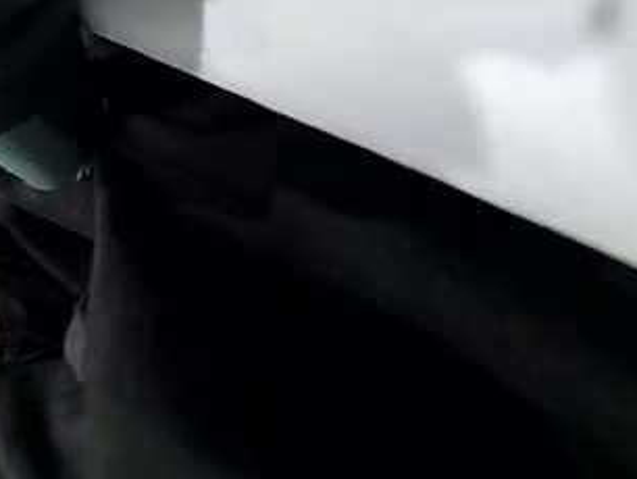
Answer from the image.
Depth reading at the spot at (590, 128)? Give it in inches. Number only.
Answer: 2.5
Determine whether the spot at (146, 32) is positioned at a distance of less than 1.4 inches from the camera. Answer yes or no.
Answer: No.
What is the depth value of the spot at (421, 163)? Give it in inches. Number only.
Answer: 2.9
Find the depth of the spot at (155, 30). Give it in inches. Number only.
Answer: 3.2
